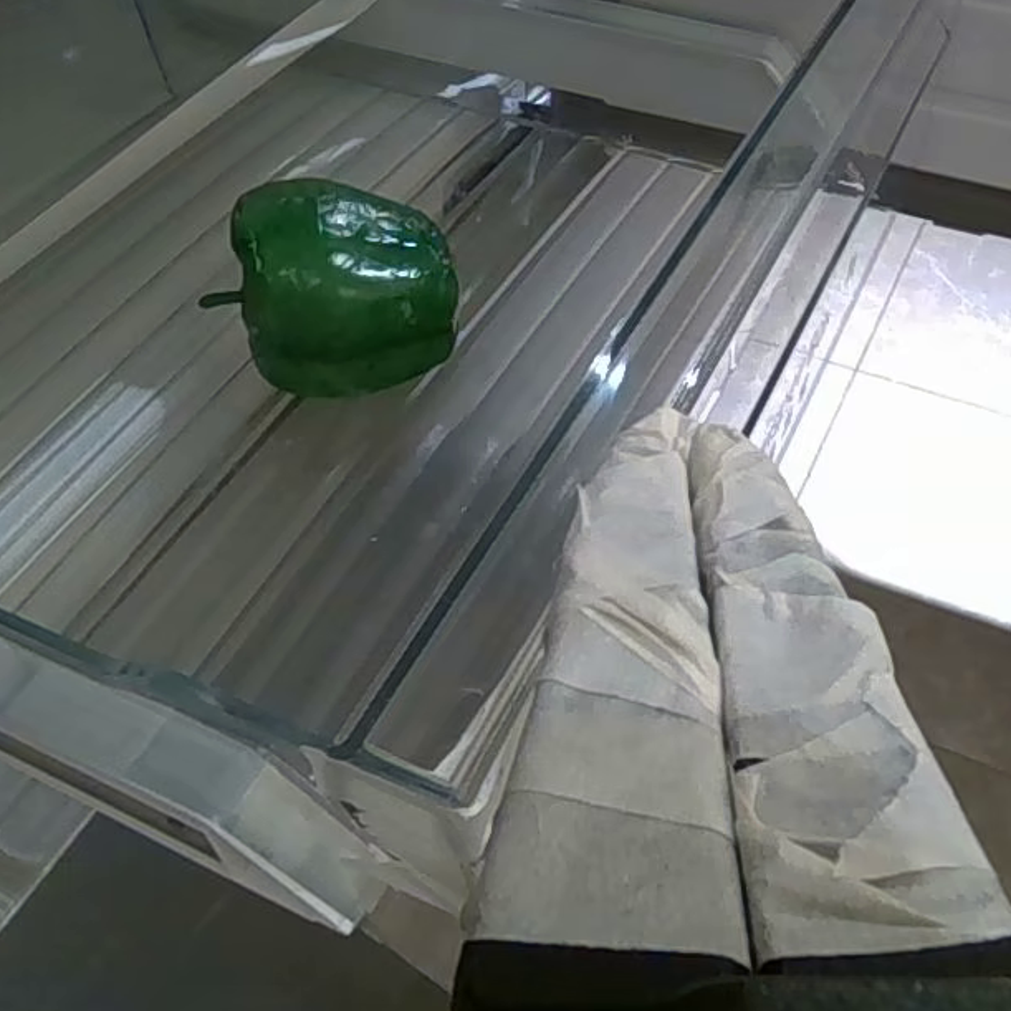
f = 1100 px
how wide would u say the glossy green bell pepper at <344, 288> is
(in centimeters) About 8.2 cm.
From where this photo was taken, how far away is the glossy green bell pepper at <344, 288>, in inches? About 15.4 in.
